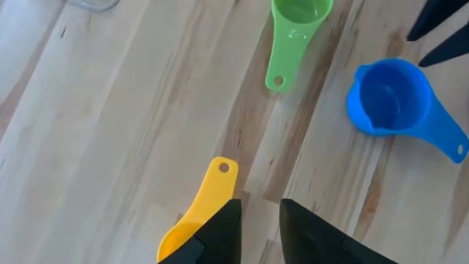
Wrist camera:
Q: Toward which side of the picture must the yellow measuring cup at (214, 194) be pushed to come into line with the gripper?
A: right
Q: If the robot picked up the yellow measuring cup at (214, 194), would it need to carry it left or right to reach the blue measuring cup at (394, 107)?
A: right
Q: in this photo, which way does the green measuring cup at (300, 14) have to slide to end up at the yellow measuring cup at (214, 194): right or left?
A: left
